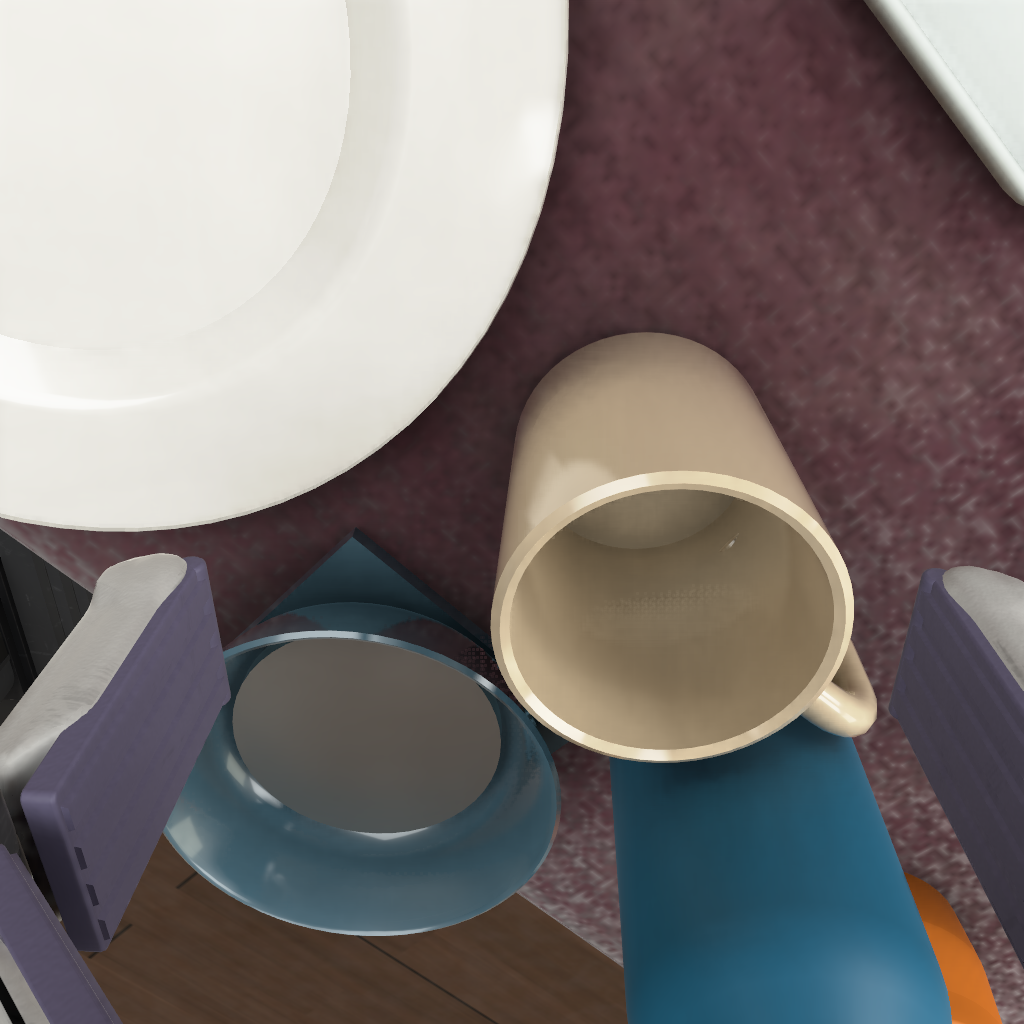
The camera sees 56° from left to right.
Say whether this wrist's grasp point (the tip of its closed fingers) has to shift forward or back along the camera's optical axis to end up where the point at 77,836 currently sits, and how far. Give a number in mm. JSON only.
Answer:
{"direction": "back", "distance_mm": 38}

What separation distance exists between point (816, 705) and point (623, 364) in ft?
0.309

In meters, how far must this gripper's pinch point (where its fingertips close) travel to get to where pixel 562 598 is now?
0.120

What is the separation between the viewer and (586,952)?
157.3cm

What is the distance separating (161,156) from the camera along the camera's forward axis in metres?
0.240

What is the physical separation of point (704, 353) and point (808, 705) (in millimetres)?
96

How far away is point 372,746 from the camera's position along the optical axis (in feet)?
1.054

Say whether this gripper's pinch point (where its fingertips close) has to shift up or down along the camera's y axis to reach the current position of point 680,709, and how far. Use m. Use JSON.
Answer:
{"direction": "down", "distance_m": 0.031}

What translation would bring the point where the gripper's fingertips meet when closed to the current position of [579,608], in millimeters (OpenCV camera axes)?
(12, 9, 122)

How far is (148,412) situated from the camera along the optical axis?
10.40 inches

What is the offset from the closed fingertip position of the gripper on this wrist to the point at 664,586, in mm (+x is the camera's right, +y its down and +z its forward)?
(37, 4, 137)

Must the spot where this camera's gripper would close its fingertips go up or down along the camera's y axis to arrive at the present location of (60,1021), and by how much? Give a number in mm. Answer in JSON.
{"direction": "down", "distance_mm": 22}

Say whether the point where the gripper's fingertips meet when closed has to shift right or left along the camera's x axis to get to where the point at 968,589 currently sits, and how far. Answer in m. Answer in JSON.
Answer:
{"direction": "right", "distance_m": 0.051}

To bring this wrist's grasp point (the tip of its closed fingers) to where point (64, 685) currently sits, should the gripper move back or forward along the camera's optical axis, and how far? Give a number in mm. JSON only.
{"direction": "back", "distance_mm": 30}

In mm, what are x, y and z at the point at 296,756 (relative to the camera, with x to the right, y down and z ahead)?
(-73, 83, 325)

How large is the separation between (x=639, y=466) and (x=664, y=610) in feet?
0.281

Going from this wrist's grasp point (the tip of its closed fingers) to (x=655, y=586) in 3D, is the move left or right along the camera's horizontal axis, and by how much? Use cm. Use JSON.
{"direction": "right", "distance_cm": 3.5}

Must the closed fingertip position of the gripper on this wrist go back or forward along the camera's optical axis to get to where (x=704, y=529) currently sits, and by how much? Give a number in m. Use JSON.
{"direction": "forward", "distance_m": 0.150}

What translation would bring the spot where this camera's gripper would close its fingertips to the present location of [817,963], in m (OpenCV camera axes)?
(0.052, 0.070, 0.047)

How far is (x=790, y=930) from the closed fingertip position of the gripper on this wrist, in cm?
9.6
